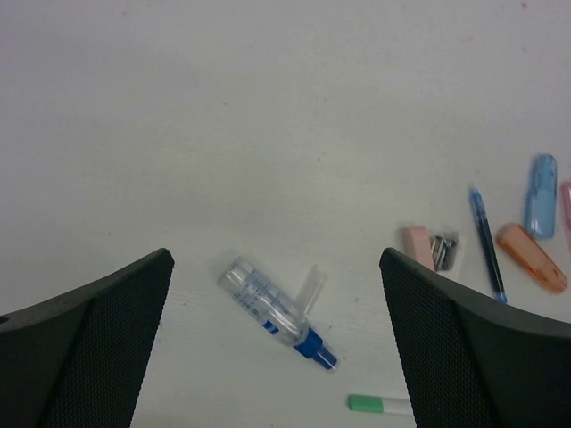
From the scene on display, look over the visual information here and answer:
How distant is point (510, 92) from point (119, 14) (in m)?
0.39

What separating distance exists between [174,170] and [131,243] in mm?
77

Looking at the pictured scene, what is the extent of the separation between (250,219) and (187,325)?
0.11 meters

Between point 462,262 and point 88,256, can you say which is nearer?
point 88,256

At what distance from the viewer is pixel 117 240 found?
314 mm

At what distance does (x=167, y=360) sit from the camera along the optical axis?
1.029ft

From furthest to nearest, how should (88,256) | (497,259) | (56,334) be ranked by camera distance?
(497,259), (88,256), (56,334)

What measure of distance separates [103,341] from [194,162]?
245mm

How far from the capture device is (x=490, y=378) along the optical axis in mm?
73

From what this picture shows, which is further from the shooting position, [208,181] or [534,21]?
[534,21]

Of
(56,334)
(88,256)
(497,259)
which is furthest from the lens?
(497,259)

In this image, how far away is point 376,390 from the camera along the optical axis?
12.93 inches

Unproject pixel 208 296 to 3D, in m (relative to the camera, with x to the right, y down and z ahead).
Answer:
(-0.076, 0.073, 0.319)

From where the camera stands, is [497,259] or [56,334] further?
[497,259]

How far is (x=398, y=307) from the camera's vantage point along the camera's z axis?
12.7 cm

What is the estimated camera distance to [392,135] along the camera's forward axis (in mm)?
340

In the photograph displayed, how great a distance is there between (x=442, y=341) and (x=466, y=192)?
0.29 metres

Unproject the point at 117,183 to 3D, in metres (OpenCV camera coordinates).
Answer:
(-0.159, -0.031, 0.316)

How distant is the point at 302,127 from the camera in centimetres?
33.3

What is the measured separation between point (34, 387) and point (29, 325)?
0.01 m

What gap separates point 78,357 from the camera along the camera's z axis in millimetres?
85

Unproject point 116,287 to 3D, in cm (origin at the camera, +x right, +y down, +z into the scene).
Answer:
(-5.2, 2.1, 10.4)

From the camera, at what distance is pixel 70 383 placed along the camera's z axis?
0.08m
